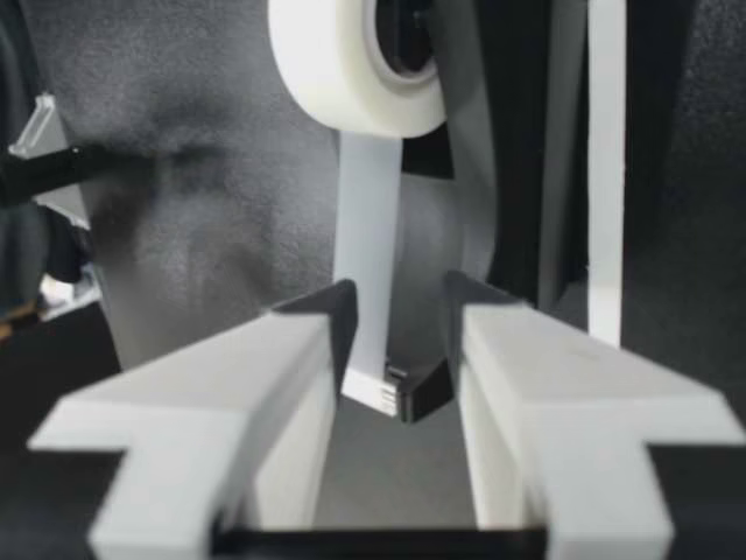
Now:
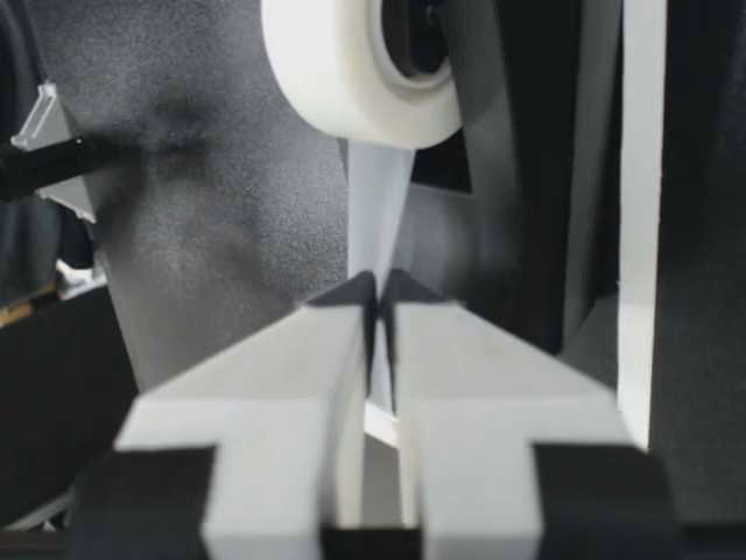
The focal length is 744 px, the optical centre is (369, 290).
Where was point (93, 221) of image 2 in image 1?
[88, 227]
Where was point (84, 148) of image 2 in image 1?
[80, 157]
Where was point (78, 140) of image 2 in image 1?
[75, 149]
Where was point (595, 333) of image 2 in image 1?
[567, 316]
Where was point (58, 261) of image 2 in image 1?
[44, 276]
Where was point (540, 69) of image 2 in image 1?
[515, 67]
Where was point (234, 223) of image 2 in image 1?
[228, 225]
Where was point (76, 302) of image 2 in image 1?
[57, 323]
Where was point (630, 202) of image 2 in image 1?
[597, 192]
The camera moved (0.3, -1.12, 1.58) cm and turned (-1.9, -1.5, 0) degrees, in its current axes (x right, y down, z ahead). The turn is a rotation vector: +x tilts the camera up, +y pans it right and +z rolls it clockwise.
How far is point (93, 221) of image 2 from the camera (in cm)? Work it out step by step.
Match in image 1: (88, 227)
Lens distortion: small
With the camera's turn undone = (88, 227) rotated by (1.9, 1.5, 0) degrees = (109, 203)
Disparity in y = 203 - 221 = -18 px
Pixels from centre = 203 - 290 = -87 px
Depth = (focal length × move down - pixels from centre × move ahead) / disparity = (744 × (-1.12) - (-87) × 1.58) / (-18) = (-833.28 - (-137.46)) / (-18) = -695.82 / (-18) = 38.7 cm
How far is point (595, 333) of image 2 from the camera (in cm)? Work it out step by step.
Match in image 1: (567, 316)
Lens distortion: small
With the camera's turn undone = (567, 316) rotated by (1.9, 1.5, 0) degrees = (588, 291)
Disparity in y = 291 - 333 = -42 px
Pixels from centre = 291 - 290 = 1 px
Depth = (focal length × move down - pixels from centre × move ahead) / disparity = (744 × (-1.12) - 1 × 1.58) / (-42) = (-833.28 - 1.58) / (-42) = -834.86 / (-42) = 19.9 cm
